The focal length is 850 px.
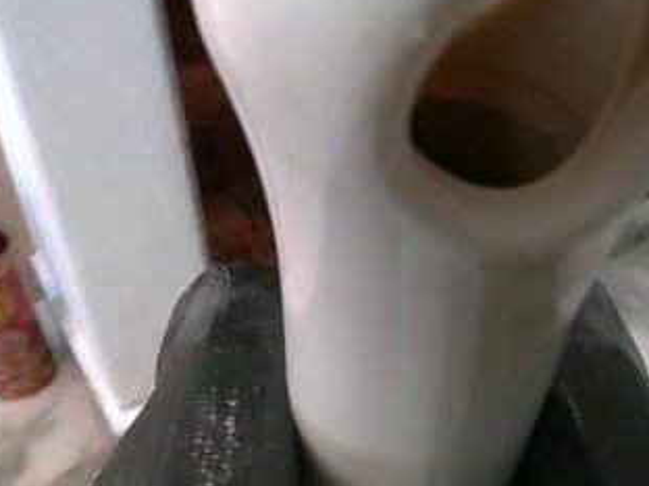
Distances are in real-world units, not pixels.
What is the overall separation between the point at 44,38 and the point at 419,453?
760 mm

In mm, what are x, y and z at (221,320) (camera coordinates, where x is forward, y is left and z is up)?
(74, 9, -7)

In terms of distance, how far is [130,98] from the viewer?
81.3 centimetres

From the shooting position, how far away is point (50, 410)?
3.772 feet

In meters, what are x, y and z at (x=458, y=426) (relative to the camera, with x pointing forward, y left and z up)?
(0.061, -0.010, -0.013)

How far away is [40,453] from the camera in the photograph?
42.73 inches

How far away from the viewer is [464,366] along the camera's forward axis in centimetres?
5.8

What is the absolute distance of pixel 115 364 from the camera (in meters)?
0.950

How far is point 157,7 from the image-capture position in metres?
0.787

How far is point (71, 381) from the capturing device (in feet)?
3.914

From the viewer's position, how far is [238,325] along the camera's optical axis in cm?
7.3

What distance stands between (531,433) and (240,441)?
24mm

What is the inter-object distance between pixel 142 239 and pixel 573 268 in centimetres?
85.3

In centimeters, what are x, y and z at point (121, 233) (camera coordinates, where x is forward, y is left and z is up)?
(87.3, 20.8, 1.0)

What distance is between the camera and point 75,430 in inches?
43.76
